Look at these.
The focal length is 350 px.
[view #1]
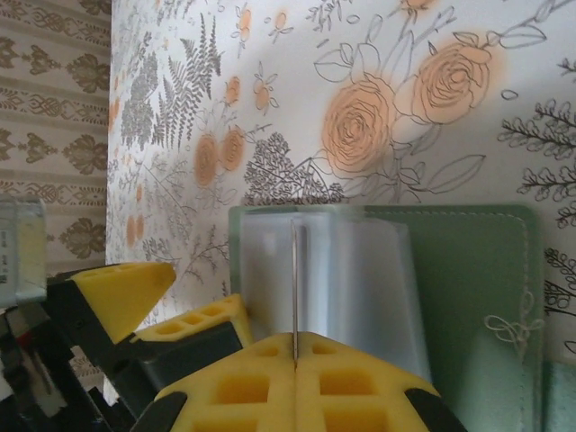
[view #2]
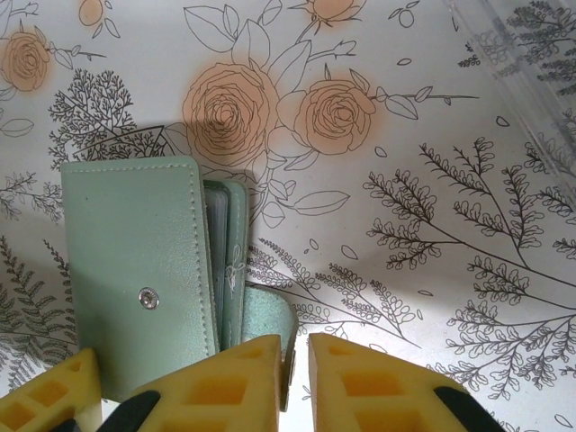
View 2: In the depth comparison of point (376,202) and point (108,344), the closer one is point (376,202).
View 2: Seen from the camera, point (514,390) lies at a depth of 5 inches.
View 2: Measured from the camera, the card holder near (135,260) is 5 inches away.
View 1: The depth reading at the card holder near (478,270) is 4 inches.
